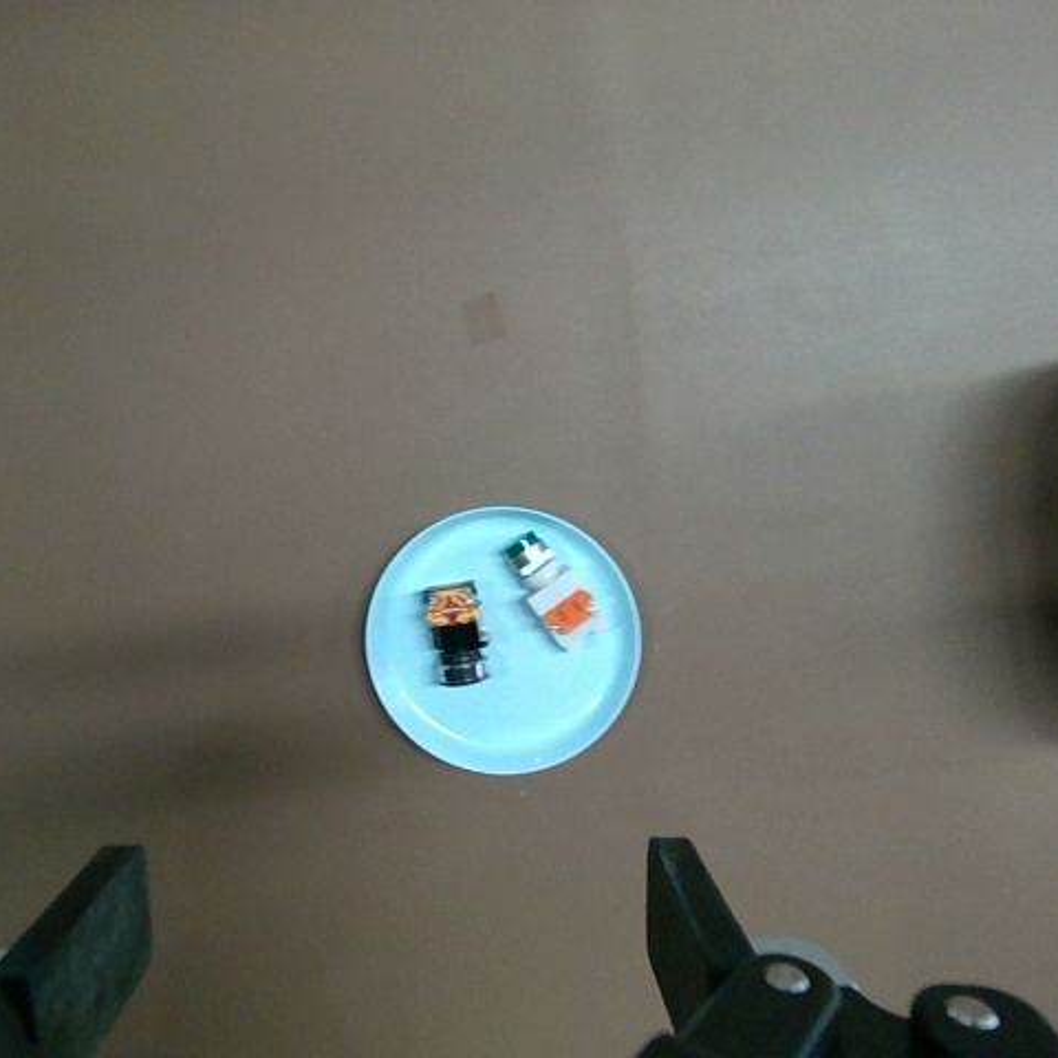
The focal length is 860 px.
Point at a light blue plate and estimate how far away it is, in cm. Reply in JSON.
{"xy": [549, 699], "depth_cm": 58.4}
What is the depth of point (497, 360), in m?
0.562
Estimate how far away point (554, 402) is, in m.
0.564
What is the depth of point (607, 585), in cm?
56.8
